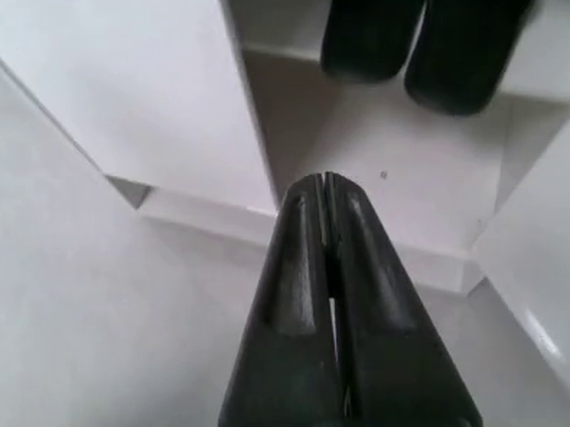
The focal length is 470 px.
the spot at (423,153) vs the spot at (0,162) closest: the spot at (423,153)
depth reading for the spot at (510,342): 72 cm
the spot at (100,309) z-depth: 83 cm
